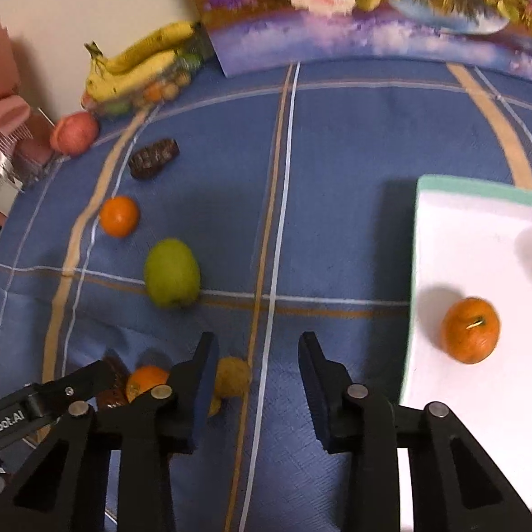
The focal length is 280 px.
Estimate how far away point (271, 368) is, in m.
0.153
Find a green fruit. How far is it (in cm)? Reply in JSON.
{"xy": [172, 279], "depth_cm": 16.5}
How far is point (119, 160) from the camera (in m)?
0.298
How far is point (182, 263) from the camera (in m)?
0.170
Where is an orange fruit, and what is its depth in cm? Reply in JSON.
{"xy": [471, 324], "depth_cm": 9.9}
